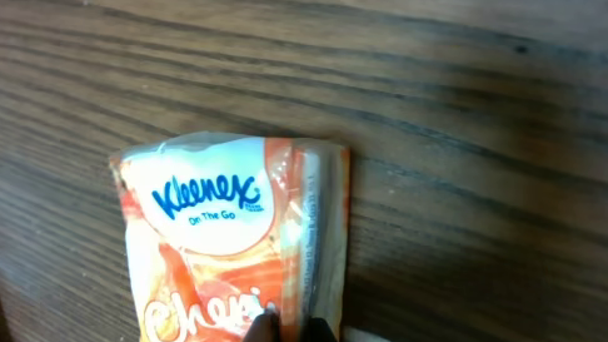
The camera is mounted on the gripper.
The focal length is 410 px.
### From the camera, how far is the surface at (553, 123) in inches? No need to be exact. Digits only.
3

### I want to know how far the surface at (424, 98) is from the camera. Answer in inches. No need to be exact. Digits only.
3

### How far would I have to move to get from the surface at (424, 98) to the surface at (108, 269) in a straight line in inches? No need to be exact. Digits only.
5

### In this image, which is closer: the surface at (539, 292) or the surface at (108, 269)?
surface at (539, 292)

